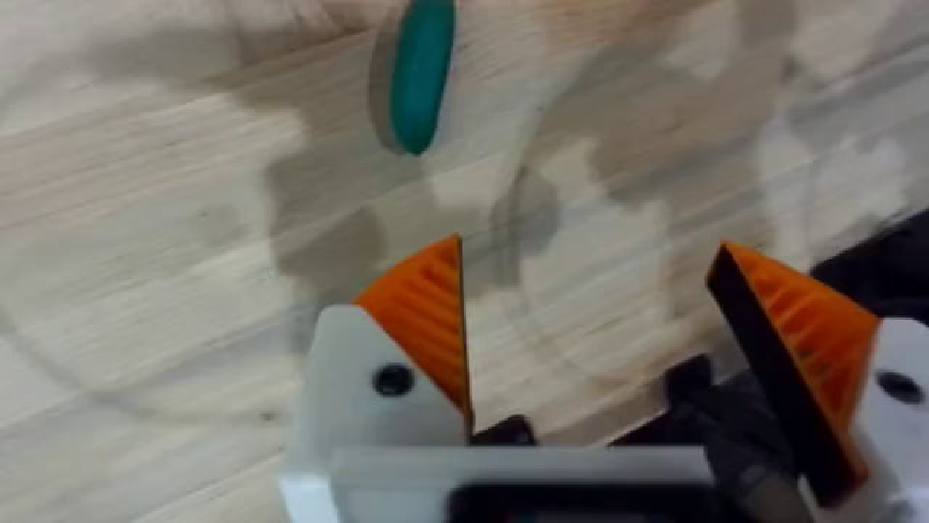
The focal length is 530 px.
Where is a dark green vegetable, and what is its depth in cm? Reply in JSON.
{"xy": [427, 26], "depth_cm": 28.4}
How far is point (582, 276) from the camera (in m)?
0.387
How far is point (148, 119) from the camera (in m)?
0.287
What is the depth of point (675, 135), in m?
0.399
